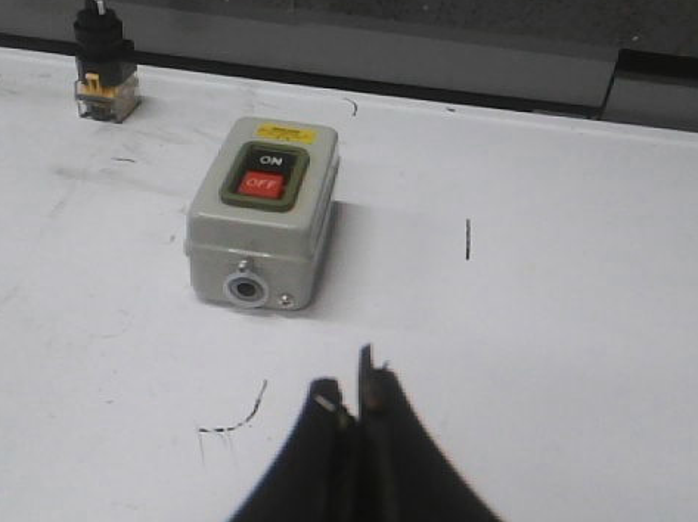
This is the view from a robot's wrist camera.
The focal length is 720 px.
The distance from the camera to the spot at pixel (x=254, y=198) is 12.5 in.
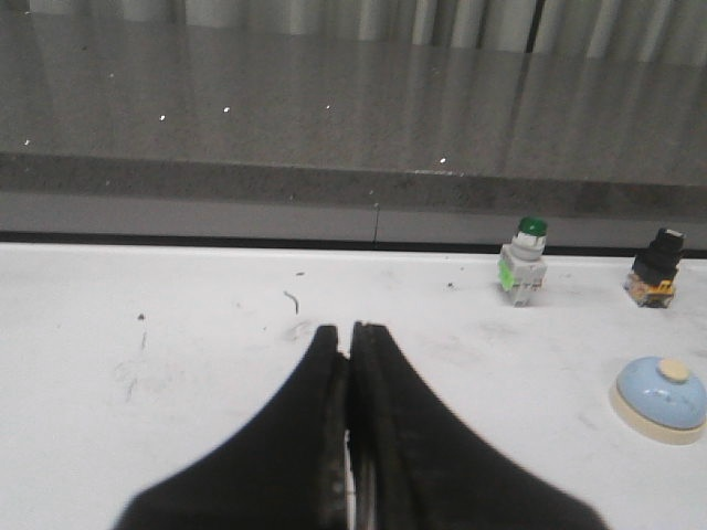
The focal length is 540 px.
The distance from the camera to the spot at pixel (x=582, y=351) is 18.1 in.
